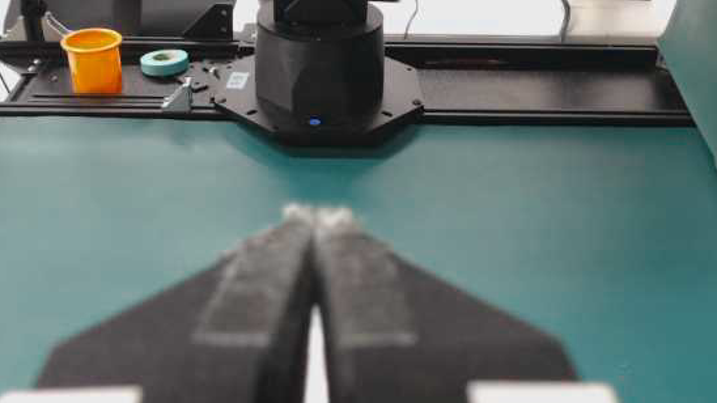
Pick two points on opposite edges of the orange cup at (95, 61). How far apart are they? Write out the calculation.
Real size ≈ 5.1 cm
Endpoints: (68, 61), (121, 61)
Apparent size = 121 − 68 = 53 px
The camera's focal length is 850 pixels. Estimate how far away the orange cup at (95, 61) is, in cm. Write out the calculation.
Depth = focal length × real size ÷ apparent size = 850 × 5.1 ÷ 53 = 81.8 cm
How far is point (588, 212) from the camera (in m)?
0.706
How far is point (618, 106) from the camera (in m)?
0.873
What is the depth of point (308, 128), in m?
0.771
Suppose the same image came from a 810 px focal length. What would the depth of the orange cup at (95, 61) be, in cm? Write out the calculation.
Depth = focal length × real size ÷ apparent size = 810 × 5.1 ÷ 53 = 77.9 cm
